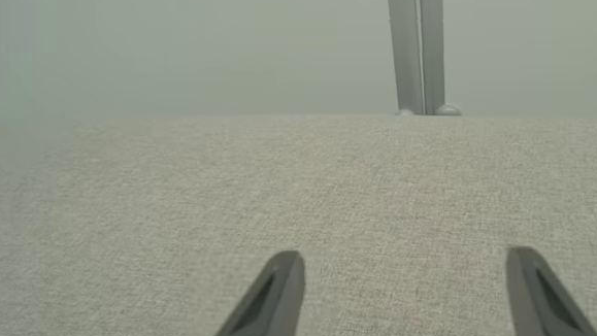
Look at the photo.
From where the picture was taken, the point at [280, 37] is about 79.2 centimeters away.
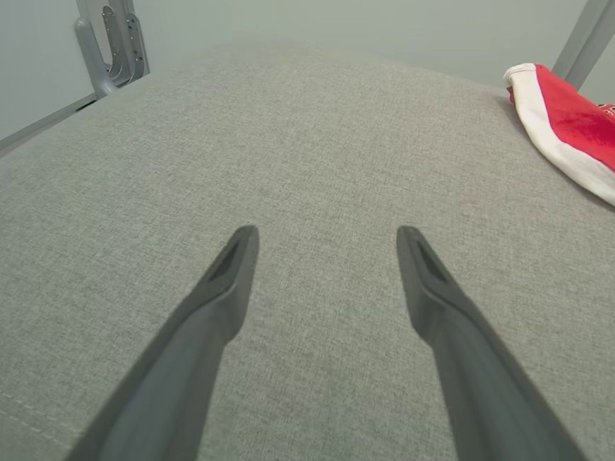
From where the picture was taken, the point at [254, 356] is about 16.4 centimeters away.
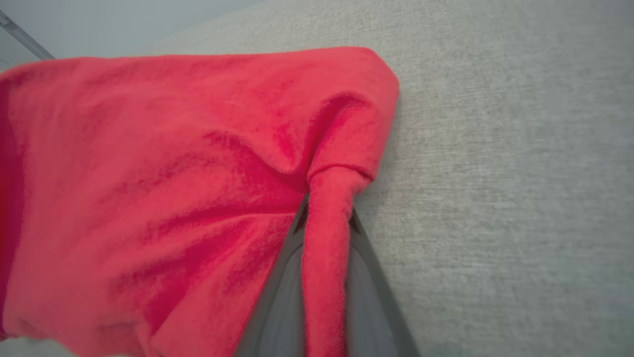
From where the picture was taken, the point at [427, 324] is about 7.4 centimeters away.
